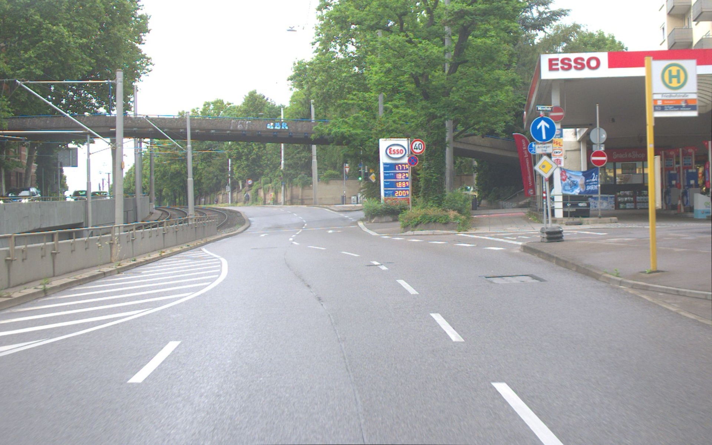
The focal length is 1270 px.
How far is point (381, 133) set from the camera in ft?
248

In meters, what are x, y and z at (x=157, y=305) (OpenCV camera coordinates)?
(-2.83, 1.26, 18.29)

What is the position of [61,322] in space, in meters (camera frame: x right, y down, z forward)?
(-3.63, 1.29, 15.77)

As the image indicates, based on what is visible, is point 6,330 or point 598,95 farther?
point 598,95

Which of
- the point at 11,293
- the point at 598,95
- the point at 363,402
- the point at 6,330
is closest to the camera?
the point at 363,402

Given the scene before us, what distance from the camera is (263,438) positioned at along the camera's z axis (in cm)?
817

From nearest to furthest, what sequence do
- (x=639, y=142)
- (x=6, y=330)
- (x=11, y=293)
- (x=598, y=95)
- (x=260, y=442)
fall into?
1. (x=260, y=442)
2. (x=6, y=330)
3. (x=11, y=293)
4. (x=598, y=95)
5. (x=639, y=142)

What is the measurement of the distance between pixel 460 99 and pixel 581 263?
24.9 m

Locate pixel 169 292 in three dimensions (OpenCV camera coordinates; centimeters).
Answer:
(-299, 120, 2061)

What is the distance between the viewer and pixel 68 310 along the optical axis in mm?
17381

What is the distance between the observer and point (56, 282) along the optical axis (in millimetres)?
20897

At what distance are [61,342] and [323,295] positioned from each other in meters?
6.44

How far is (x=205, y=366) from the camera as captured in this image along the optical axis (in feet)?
38.0

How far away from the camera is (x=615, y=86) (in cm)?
5292

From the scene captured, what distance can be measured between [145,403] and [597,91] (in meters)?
46.9

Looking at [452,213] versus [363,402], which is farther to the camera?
[452,213]

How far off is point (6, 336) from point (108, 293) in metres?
6.50

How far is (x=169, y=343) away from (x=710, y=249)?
13296mm

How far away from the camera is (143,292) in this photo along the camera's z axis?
20649 millimetres

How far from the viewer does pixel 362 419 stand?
29.1 ft

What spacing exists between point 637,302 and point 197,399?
9.27 m

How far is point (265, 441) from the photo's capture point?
808 cm

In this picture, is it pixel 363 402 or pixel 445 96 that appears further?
pixel 445 96
